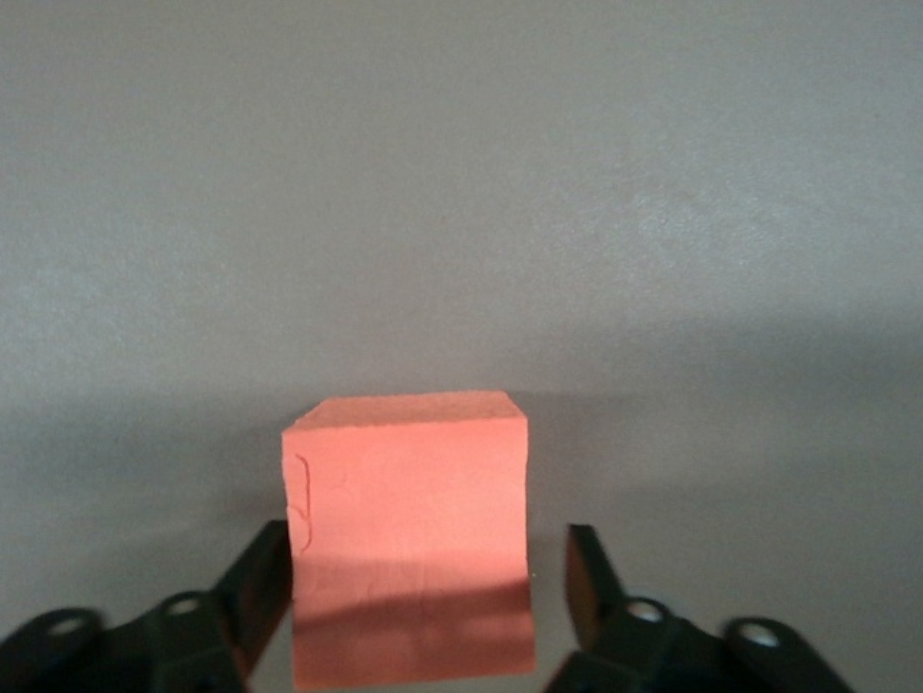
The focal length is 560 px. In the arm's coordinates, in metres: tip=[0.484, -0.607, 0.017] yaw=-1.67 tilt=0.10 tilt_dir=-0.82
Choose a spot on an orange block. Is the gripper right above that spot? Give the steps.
Orange block: at (405, 484)
Going straight down, the gripper lands at: (431, 564)
Offset right in the image ≈ -0.005 m
Offset up in the image ≈ 0.034 m
Image right, in the arm's axes = (cos(yaw), sin(yaw)) = (cos(-1.67), sin(-1.67)) = (-0.099, -0.995)
Image up, in the arm's axes = (-sin(yaw), cos(yaw)) = (0.995, -0.099)
Move = offset right × image right + offset up × image up = -0.005 × (-0.099, -0.995) + 0.034 × (0.995, -0.099) = (0.034, 0.002) m
Goal = tip + move = (0.484, -0.607) + (0.034, 0.002) = (0.518, -0.605) m
Distance to move = √(0.034² + 0.002²) = 0.034 m
Lined up (within 0.02 m)? 0.034 ≥ 0.02, so no
